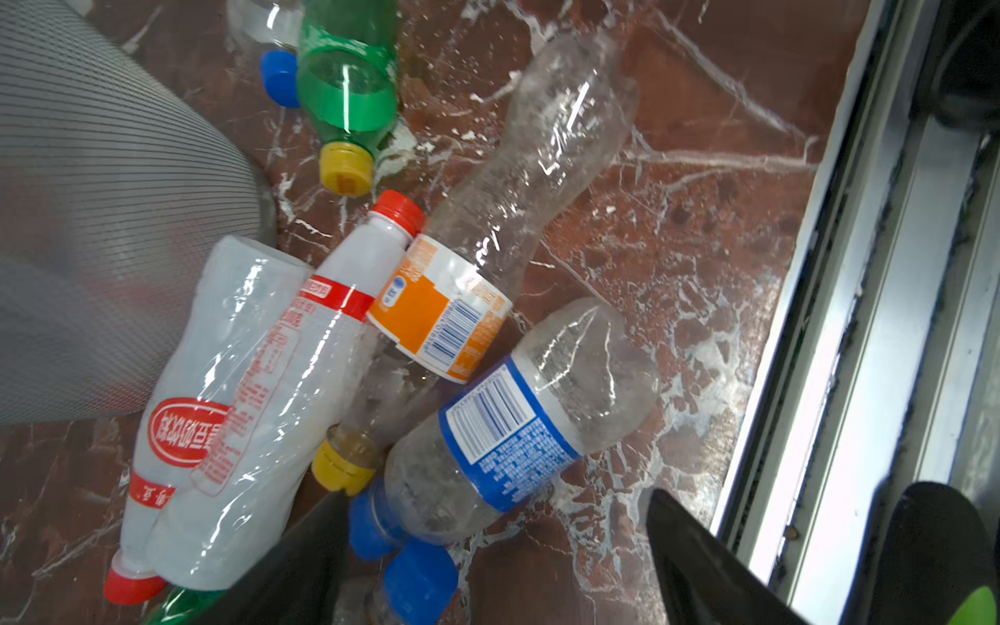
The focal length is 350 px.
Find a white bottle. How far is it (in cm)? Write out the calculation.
Pixel: (251, 280)
Edge pixels: (105, 595), (267, 247)
Span in the image = √((267 − 105)² + (595 − 247)²) = 384 px
Actual span ≈ 20.6 cm
Distance = focal length × actual span / span in the image = 350 × 20.6 / 384 = 18.8 cm
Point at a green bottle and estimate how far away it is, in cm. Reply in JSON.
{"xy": [345, 81], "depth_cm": 20.9}
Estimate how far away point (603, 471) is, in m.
0.179
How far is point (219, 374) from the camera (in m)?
0.187
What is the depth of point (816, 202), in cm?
18.5
